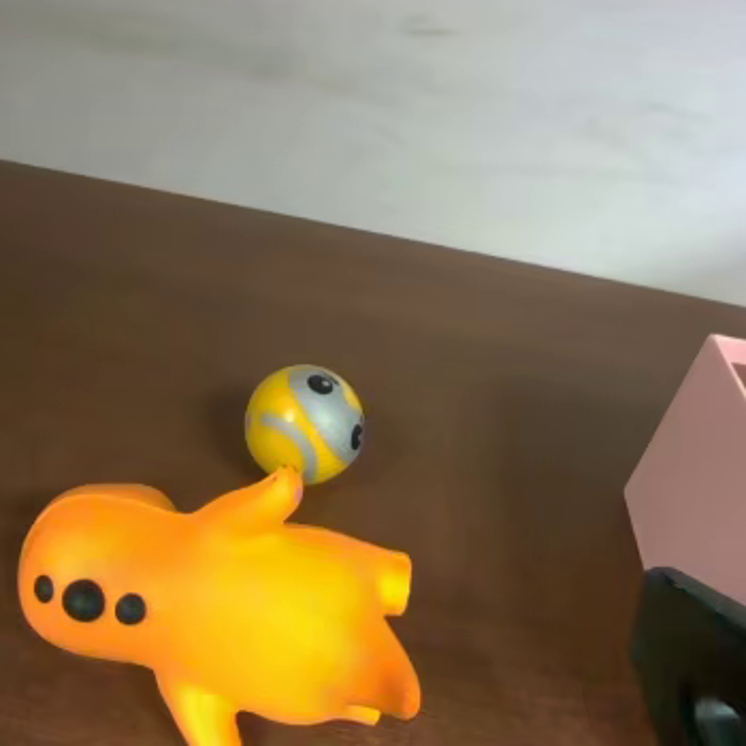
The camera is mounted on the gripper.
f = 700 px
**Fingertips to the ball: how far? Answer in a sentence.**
I'd put it at 211 mm.

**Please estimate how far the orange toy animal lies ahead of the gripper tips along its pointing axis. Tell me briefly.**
Still 90 mm.

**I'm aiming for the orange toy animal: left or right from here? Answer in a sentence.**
I'm going with left.

